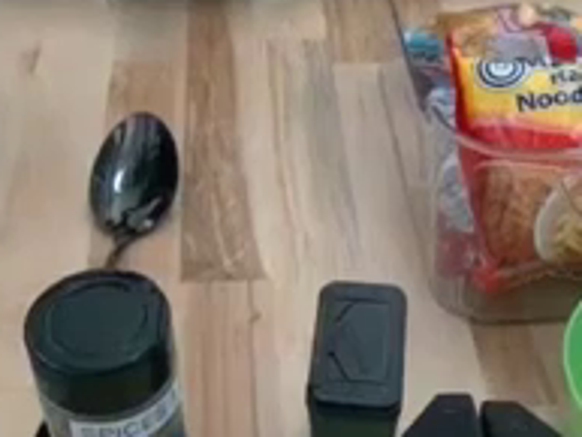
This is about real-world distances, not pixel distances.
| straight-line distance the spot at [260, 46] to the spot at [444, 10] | 12 centimetres |
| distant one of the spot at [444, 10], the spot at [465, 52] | The spot at [444, 10] |
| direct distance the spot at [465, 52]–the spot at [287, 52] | 19 centimetres |
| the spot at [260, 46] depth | 62 centimetres |
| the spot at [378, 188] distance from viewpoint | 52 centimetres |
